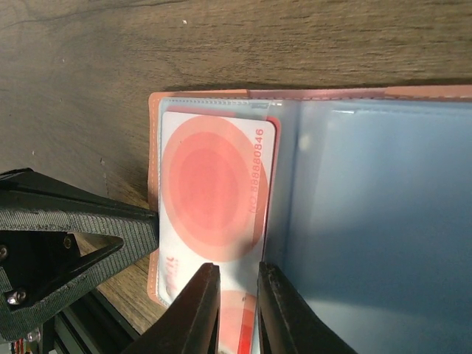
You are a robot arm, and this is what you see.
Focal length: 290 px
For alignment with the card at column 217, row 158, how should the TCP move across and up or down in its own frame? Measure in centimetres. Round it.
Go 1 centimetre to the left and 3 centimetres up.
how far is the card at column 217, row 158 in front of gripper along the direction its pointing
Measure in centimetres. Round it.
2 centimetres or so.
